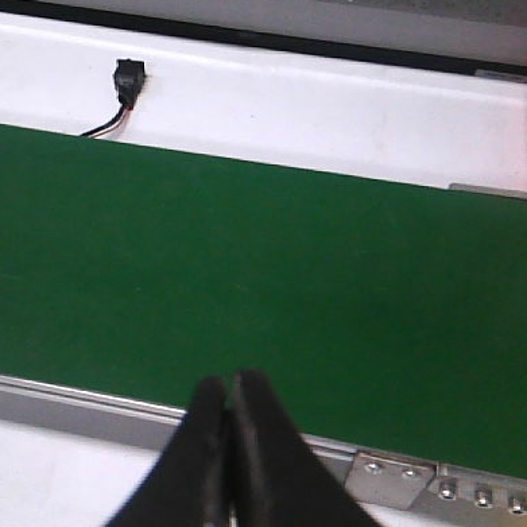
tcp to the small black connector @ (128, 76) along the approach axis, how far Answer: I'd say 16.1 inches.
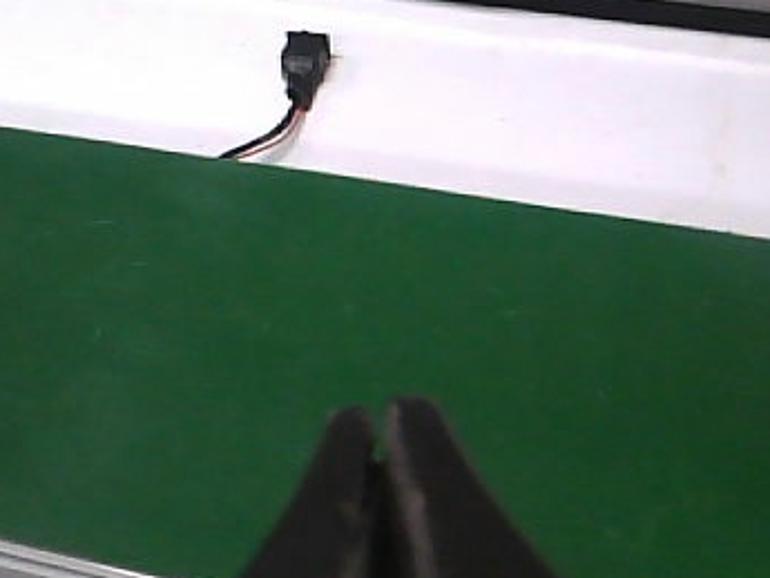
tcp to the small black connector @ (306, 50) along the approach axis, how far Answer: I'd say 15.7 inches.
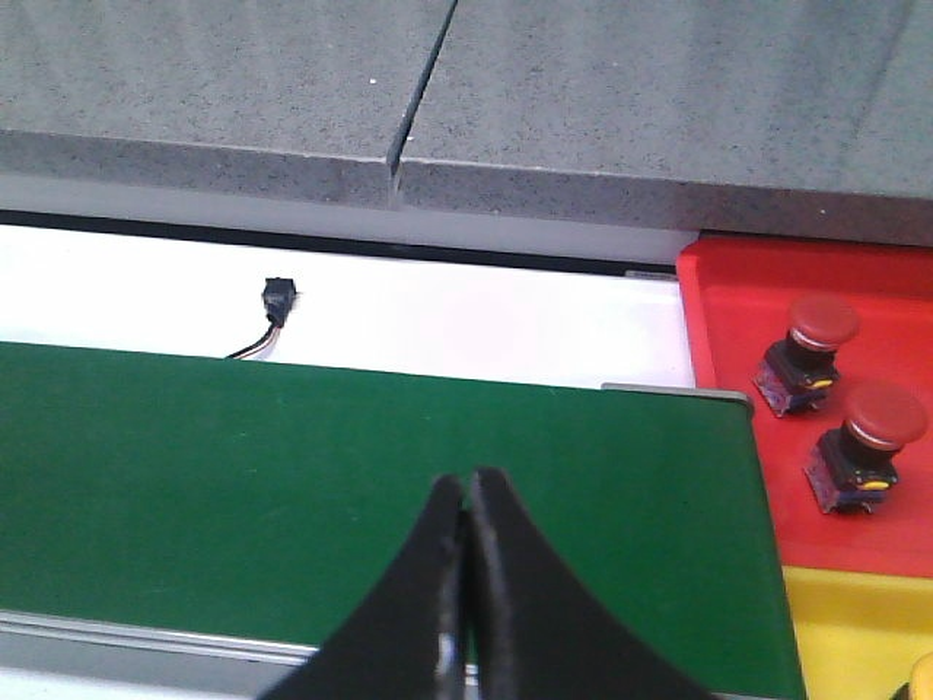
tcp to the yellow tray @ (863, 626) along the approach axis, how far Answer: I'd say 7.5 inches.
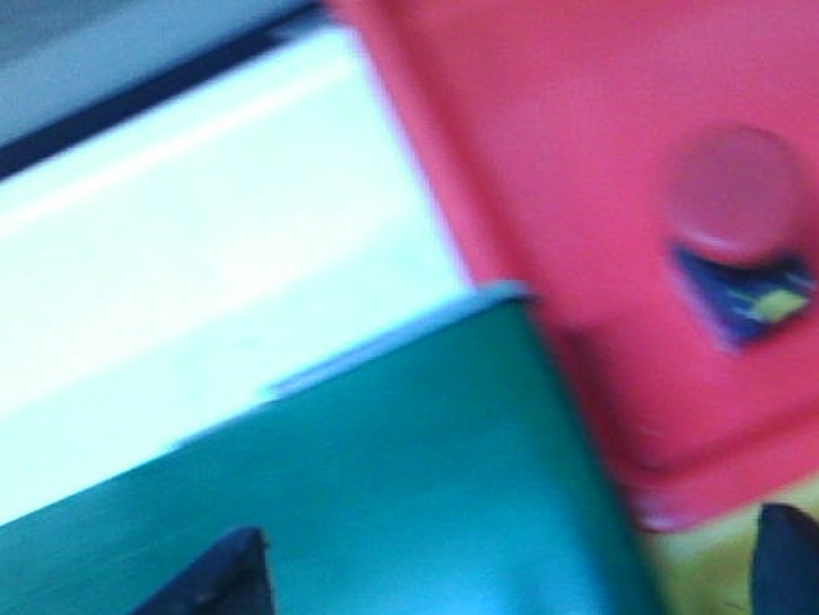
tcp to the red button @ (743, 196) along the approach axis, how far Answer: I'd say 5.0 inches.
